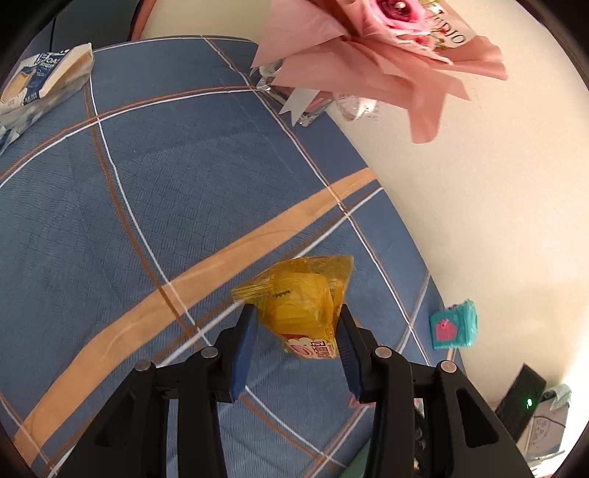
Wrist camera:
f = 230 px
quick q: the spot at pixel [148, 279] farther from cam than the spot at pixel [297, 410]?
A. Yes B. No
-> B. No
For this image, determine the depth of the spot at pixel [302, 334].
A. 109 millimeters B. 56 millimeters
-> A. 109 millimeters
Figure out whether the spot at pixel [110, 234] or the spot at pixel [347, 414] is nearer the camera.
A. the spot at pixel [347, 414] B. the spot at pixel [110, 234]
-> B. the spot at pixel [110, 234]
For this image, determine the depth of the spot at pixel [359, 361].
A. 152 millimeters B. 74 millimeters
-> B. 74 millimeters
